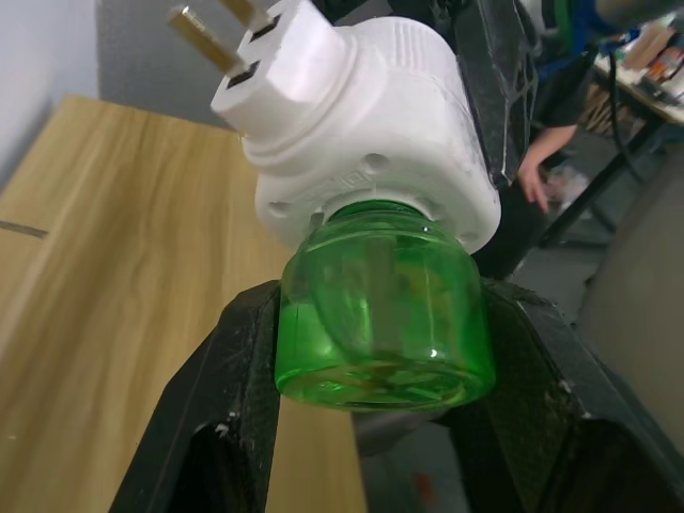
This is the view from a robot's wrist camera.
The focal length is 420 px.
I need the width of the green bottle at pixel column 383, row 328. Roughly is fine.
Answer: 4 cm.
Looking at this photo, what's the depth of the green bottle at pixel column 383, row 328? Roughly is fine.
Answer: 7 cm.
